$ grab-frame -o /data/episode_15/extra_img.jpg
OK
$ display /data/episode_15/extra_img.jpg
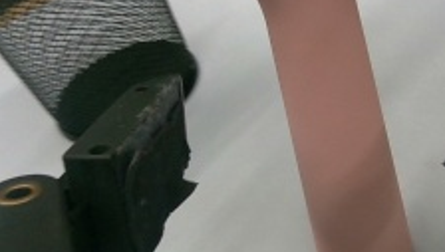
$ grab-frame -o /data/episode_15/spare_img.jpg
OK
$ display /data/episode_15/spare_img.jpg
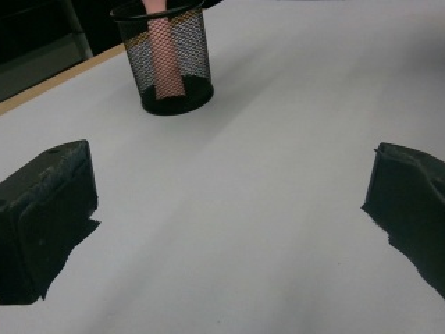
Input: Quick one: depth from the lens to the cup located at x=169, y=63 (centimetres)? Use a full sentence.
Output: The distance between the camera and the cup located at x=169, y=63 comes out to 28.6 centimetres.
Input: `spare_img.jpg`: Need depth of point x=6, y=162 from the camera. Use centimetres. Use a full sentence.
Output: Relative to the camera, point x=6, y=162 sits at a depth of 28.7 centimetres.
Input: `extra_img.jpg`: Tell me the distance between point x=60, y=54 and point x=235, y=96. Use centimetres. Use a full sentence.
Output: Measured point to point, point x=60, y=54 and point x=235, y=96 are 8.3 centimetres apart.
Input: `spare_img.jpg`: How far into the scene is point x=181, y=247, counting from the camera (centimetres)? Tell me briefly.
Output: Point x=181, y=247 appears at a camera distance of 19.0 centimetres.
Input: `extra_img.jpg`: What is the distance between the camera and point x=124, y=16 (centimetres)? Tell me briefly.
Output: Looking through the camera, point x=124, y=16 is about 20.0 centimetres away.
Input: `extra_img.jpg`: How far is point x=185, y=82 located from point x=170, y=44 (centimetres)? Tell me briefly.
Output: Going straight from point x=185, y=82 to point x=170, y=44 covers 2.4 centimetres.
